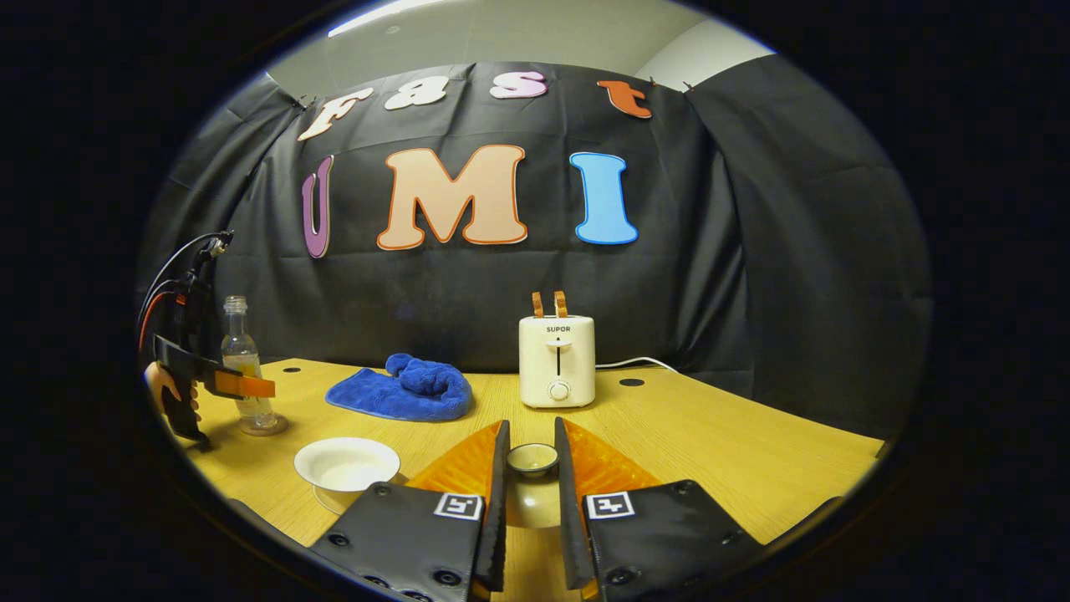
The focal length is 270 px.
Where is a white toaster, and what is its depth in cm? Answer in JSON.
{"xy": [555, 337], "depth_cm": 45.2}
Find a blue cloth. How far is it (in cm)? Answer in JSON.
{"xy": [425, 390], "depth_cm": 46.4}
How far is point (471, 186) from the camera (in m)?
0.66
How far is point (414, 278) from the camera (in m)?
0.67
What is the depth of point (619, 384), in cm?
59.3
